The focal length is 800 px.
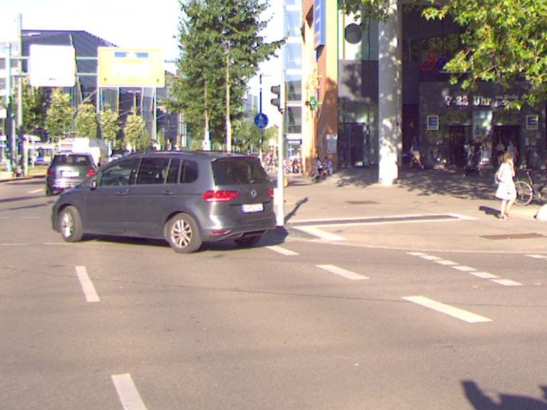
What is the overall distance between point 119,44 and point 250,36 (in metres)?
24.2

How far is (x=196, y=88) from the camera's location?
3723 centimetres

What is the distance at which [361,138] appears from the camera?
52.4 meters

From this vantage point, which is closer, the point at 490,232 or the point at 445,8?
the point at 490,232

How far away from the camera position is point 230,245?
13.6 m

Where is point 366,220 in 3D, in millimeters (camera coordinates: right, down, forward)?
(2111, 329, 17937)

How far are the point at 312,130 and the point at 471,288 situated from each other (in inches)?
1760

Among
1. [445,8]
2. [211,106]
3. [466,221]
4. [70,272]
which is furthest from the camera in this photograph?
[211,106]

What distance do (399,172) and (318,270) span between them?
27.6 metres

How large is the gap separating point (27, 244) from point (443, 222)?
330 inches

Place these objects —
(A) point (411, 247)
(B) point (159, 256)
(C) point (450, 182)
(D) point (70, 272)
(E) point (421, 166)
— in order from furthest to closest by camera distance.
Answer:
(E) point (421, 166)
(C) point (450, 182)
(A) point (411, 247)
(B) point (159, 256)
(D) point (70, 272)

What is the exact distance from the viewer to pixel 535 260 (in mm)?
11501

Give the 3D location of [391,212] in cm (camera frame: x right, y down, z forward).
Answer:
(296, 16, 1983)

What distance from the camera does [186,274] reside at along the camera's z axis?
10066mm

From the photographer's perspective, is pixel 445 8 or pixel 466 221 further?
pixel 445 8

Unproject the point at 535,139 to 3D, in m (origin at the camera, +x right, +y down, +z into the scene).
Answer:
(14.25, -3.40, 42.18)

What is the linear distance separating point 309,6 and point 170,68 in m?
16.8

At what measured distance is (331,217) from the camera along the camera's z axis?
735 inches

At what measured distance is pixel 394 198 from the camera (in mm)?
23838

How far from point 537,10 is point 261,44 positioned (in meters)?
9.14

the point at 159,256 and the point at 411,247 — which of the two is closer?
the point at 159,256

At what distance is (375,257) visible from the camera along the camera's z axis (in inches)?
470

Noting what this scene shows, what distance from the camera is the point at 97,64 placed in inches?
1843
